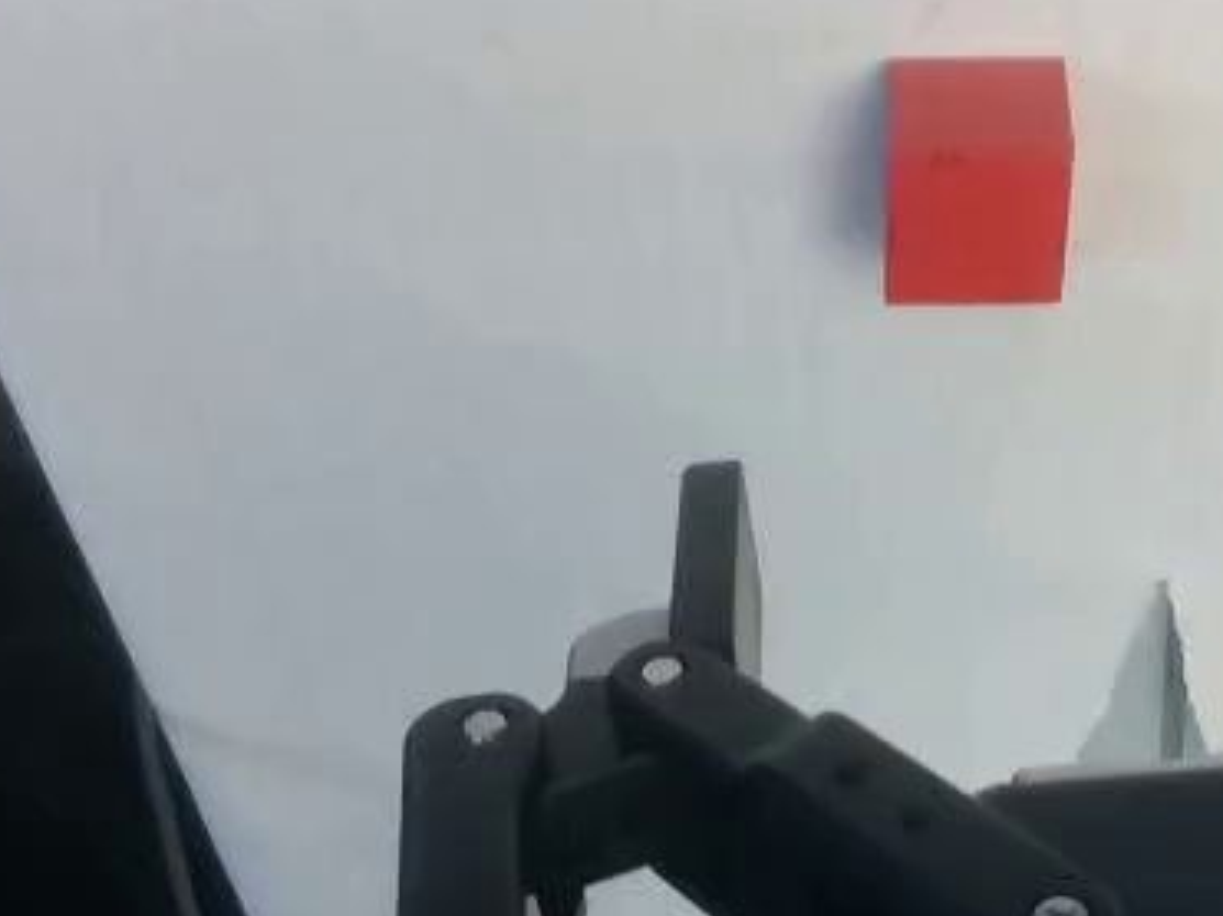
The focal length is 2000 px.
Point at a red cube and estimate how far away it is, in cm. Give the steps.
Location: (977, 123)
Edges: (980, 60), (980, 301)
Size in the image = 301 - 60 = 241 px
True size ≈ 6.5 cm
Distance from the camera = focal length * true size / size in the image = 2000 * 6.5 / 241 = 53.9 cm
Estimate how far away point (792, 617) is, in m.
0.714
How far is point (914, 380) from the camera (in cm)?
63.9
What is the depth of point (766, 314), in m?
0.623
